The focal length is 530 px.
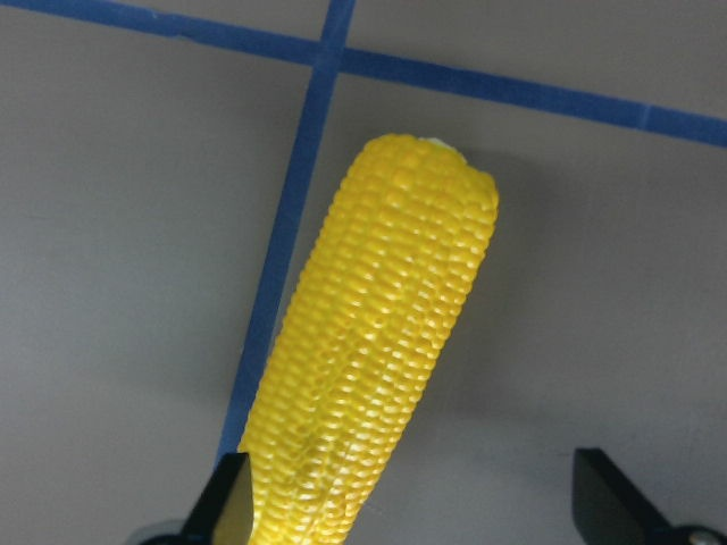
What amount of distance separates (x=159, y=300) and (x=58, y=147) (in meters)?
0.076

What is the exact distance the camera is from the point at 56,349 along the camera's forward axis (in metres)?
0.212

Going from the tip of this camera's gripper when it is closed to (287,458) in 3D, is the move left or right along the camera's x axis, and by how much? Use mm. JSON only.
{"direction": "left", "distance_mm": 35}

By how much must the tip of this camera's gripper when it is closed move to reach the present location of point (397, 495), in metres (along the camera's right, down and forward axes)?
(-0.001, 0.025, 0.034)

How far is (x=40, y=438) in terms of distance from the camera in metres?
0.212

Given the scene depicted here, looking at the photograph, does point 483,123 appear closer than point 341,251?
No

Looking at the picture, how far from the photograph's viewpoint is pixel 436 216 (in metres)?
0.148

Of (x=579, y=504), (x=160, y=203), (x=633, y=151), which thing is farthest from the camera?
(x=160, y=203)

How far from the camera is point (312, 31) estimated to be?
201mm

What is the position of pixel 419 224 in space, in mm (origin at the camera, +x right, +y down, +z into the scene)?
(15, -13, 148)

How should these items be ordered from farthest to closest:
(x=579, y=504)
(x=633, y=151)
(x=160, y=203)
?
1. (x=160, y=203)
2. (x=633, y=151)
3. (x=579, y=504)

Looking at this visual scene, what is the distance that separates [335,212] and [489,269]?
2.55 inches

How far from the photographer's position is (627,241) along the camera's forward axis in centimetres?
18.7

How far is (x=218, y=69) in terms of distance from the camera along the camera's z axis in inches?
8.09

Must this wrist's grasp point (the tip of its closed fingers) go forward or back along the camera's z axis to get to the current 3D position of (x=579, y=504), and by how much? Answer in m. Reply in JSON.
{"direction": "back", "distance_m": 0.019}

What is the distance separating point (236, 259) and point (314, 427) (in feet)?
0.263

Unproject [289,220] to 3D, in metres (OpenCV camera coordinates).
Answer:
(-0.030, -0.019, 0.201)

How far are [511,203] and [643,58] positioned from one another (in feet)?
0.227

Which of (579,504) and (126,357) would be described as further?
(126,357)

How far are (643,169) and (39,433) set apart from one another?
0.254m

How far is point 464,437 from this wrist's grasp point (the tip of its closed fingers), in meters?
0.039

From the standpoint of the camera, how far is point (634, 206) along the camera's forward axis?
187 mm

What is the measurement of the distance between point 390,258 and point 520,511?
0.110 m

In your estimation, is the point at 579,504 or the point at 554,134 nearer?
the point at 579,504

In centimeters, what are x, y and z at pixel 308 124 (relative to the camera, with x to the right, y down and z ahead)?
(-2.3, -5.6, 20.1)

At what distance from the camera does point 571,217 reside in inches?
7.44

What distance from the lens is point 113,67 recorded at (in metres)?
0.211
